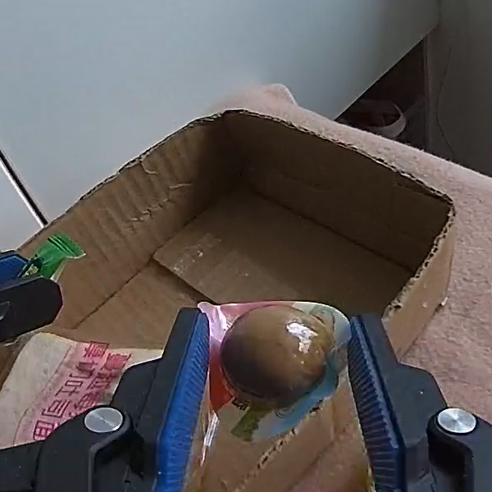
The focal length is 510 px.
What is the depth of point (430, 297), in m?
0.215
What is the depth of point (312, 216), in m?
0.294
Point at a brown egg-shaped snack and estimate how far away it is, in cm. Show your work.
Pixel: (276, 350)
Opposite edges: (225, 335), (321, 377)
Apparent span = √((321 - 225)² + (377 - 335)²) = 105 px
Real span ≈ 2.4 cm
Distance from the camera = focal length × real span / apparent span = 510 × 2.4 / 105 = 11.7 cm
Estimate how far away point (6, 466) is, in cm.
6.3
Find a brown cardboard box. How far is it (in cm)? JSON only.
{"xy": [244, 206], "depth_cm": 31.4}
